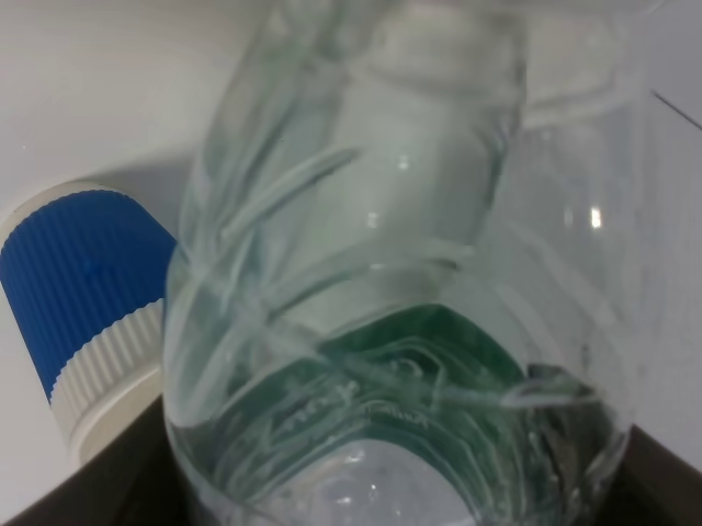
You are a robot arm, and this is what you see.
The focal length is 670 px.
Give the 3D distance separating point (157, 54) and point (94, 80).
21 mm
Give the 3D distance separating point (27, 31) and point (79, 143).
43 mm
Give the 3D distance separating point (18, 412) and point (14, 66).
137 mm
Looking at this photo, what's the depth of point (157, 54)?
213 mm
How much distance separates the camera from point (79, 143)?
219 mm
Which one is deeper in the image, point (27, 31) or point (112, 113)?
point (112, 113)
